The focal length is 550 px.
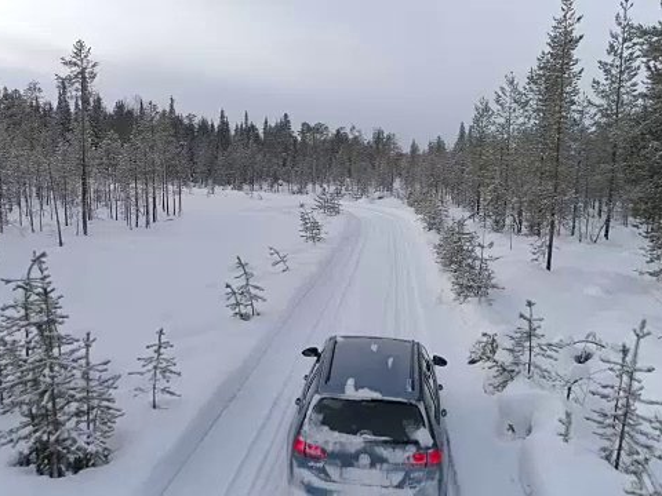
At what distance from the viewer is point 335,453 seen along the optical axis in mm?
5919

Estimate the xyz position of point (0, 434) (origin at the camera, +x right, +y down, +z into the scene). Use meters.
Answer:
(-4.43, 2.51, 7.12)

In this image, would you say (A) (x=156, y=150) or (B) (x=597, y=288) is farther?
(A) (x=156, y=150)

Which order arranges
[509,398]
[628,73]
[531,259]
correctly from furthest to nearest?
[628,73] > [531,259] > [509,398]

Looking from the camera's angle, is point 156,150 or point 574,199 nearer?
point 574,199

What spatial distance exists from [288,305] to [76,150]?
42361 mm

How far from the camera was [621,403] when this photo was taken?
9.36 metres

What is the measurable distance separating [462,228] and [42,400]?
63.3 feet

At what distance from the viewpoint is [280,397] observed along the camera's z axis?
34.1ft

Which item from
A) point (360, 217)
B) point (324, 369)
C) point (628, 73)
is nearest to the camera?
point (324, 369)

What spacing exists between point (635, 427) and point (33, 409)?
8.14m

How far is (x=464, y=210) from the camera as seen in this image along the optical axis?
68.4 m

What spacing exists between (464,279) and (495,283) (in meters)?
4.84

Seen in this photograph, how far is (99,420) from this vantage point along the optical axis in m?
7.65

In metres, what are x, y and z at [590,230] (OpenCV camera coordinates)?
(21.12, -1.41, 46.61)

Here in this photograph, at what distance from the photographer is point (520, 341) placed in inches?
459

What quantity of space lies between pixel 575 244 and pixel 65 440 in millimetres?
36148

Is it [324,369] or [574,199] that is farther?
[574,199]

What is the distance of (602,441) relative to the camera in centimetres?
875

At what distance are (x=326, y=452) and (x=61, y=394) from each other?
11.7ft

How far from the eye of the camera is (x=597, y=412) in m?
7.87

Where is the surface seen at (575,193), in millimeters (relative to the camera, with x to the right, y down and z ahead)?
(17903, -4000, 41879)

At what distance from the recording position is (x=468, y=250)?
70.9 feet
